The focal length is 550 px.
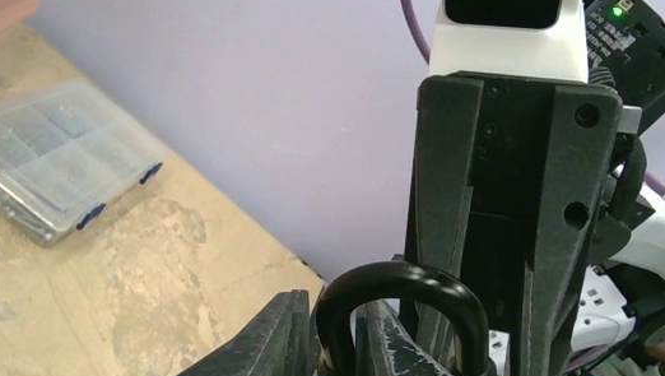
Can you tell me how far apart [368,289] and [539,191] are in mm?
87

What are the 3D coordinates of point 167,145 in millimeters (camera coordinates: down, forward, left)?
(-60, 805, 237)

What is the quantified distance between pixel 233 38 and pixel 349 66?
158 millimetres

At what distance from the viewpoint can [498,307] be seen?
177 mm

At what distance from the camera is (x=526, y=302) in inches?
6.28

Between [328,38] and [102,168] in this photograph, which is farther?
[328,38]

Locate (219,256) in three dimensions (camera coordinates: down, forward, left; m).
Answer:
(0.084, 0.667, 0.136)

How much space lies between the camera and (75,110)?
1.989ft

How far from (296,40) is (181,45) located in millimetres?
160

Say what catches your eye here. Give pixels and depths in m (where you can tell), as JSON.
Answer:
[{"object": "black shackle", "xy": [400, 284], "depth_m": 0.115}, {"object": "clear organiser box", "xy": [47, 161]}]

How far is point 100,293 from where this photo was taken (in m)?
0.51

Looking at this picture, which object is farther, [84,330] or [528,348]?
[84,330]

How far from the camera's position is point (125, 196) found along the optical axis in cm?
62.8

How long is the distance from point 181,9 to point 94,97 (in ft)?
0.57

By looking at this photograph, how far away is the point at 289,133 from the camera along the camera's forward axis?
765 mm

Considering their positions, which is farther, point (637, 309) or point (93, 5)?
point (93, 5)

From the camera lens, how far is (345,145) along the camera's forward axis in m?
0.75

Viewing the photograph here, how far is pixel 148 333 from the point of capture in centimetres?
51.9
